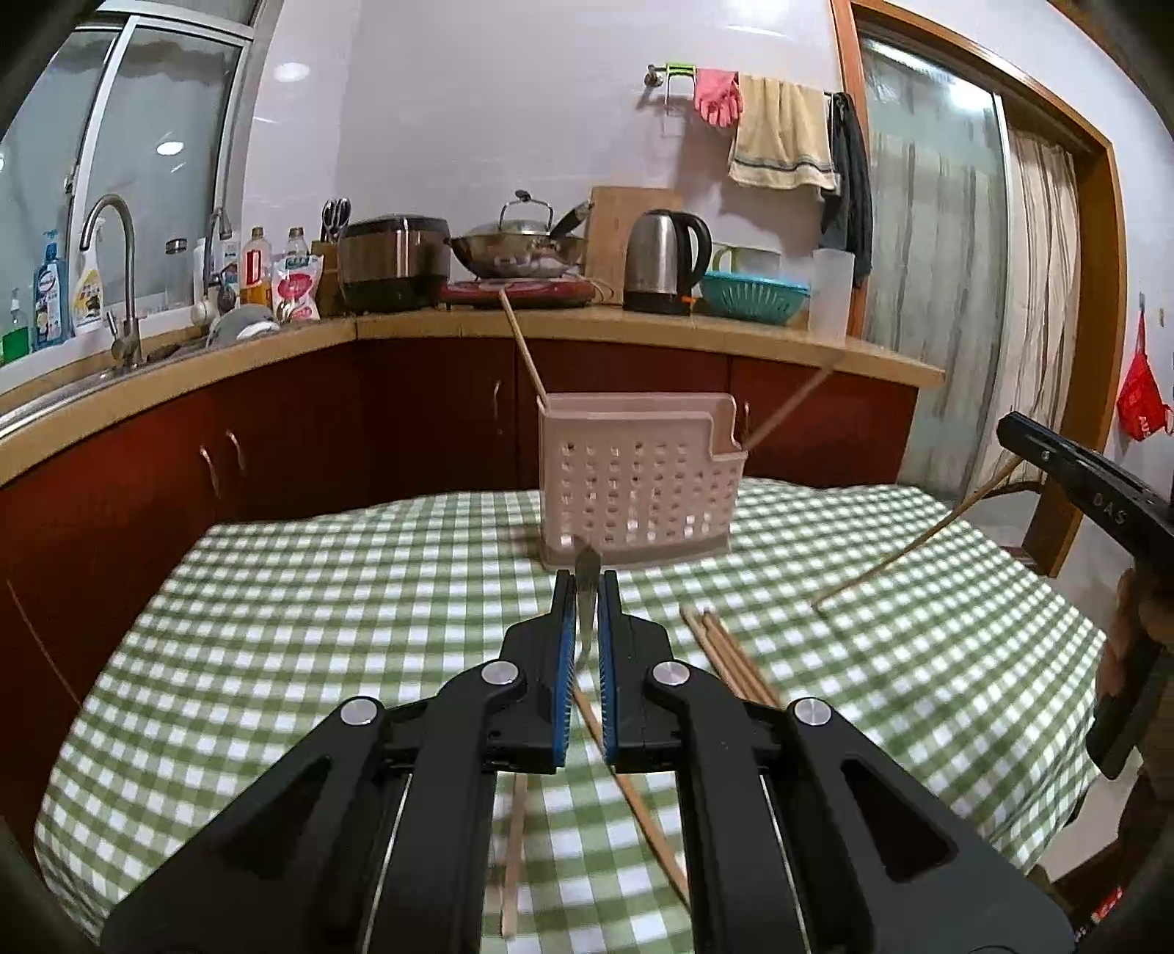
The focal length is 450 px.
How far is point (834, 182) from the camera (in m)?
0.880
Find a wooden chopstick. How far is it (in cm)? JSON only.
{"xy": [850, 584], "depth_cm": 36.3}
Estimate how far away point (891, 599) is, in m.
0.354
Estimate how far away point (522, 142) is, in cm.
108.1
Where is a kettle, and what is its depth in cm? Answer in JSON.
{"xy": [662, 276], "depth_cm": 85.5}
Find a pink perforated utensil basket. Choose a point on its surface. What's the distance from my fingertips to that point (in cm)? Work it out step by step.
Where the fingertips would meet: at (587, 592), depth ≈ 13.1 cm
Pink perforated utensil basket: at (642, 475), depth ≈ 36.9 cm
Forward = object depth - fingertip depth = 36.9 - 13.1 = 23.8 cm
Right of the fingertips ≈ 4.5 cm
Down from the fingertips ≈ -3.4 cm
Total distance = sqrt(forward^2 + right^2 + down^2) = sqrt(23.8^2 + 4.5^2 + (-3.4)^2) = 24.5 cm
